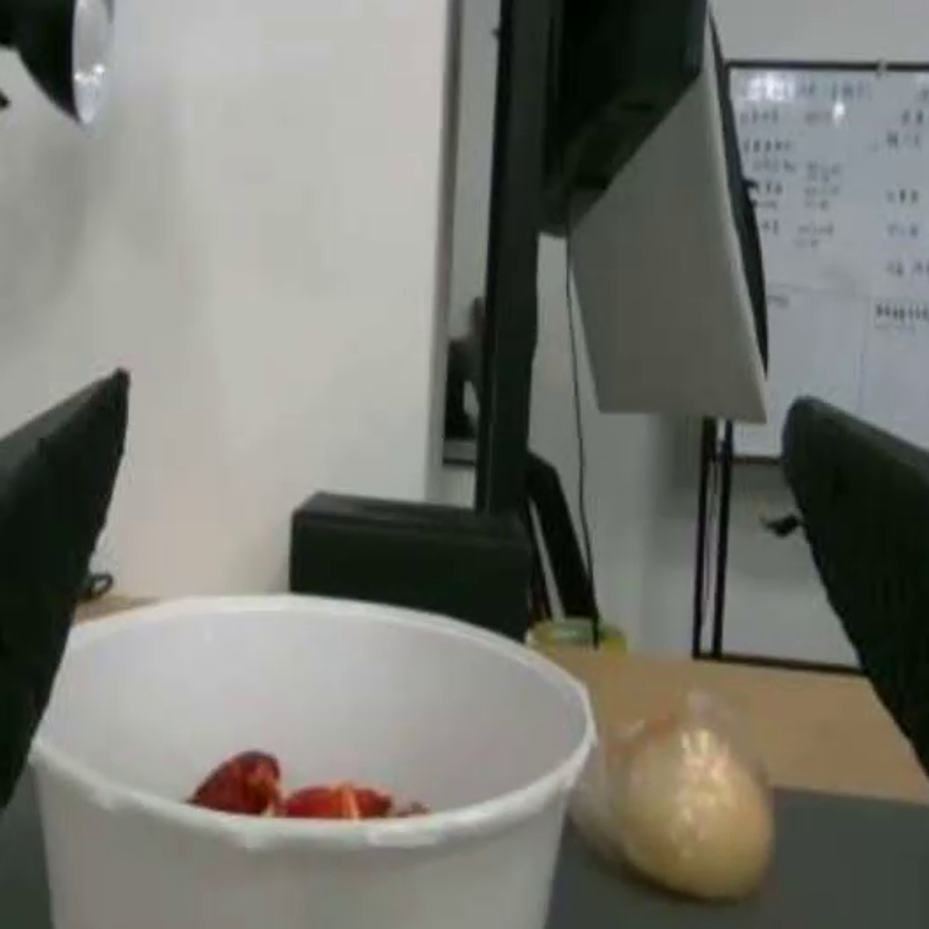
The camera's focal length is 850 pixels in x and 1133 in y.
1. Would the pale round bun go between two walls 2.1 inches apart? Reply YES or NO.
NO
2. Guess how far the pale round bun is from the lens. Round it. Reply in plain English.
Somewhere near 17 inches.
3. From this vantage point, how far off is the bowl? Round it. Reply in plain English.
Close to 17 inches.
